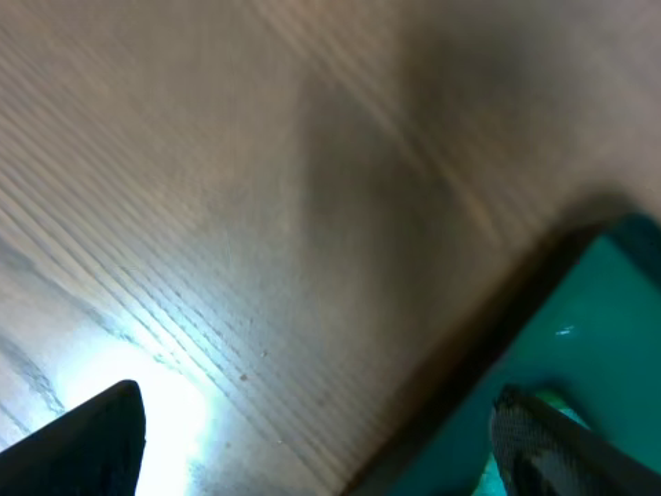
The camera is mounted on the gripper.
how far the point at (394,105) from the point at (114,258)
Measure in cm. Round it. Tell me briefly.
Approximately 19 cm.
depth of the point at (200,324)
Measure in cm. Round it. Tell me briefly.
Looks like 26 cm.
what depth is the point at (114,258) at
Measure in cm. Round it. Tell me briefly.
Estimated at 25 cm.
Say the depth of the point at (300,26). Measure in cm. Round it. Tell me briefly.
About 26 cm.
Okay, the point at (30,153) versus the point at (646,159): which one's closer to the camera? Tell me briefly.
The nearer one is the point at (30,153).
Would the point at (394,105) be more than 13 cm from the camera in this shot?
yes
